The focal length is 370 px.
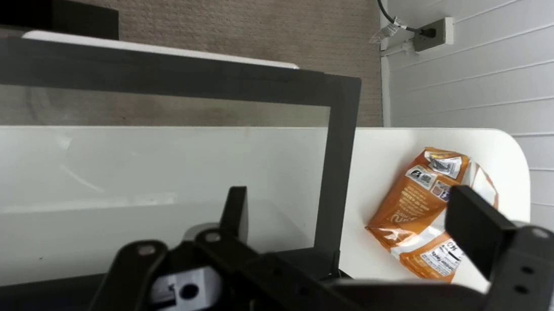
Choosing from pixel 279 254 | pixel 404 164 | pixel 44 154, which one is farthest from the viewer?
pixel 404 164

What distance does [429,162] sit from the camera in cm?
39.2

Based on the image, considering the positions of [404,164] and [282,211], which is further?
[404,164]

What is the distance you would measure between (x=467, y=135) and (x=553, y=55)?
0.624m

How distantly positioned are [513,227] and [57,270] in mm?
257

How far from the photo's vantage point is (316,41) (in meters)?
1.249

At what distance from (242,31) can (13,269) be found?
3.317 ft

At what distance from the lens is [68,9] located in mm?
835

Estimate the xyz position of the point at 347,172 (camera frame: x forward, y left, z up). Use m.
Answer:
(0.317, -0.060, -0.015)

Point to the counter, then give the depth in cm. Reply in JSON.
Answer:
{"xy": [379, 161], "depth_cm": 39.3}

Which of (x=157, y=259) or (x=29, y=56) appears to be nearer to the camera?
(x=157, y=259)

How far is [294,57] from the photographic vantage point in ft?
3.988

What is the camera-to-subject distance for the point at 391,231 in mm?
364

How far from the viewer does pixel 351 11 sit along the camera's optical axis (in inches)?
51.35

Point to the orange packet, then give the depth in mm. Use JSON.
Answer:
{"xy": [409, 205], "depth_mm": 385}

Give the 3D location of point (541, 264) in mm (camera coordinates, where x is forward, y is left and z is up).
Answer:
(93, -67, -28)

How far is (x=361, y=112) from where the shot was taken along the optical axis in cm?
134.6

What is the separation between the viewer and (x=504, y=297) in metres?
0.080

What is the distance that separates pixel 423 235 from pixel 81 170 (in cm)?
30.7
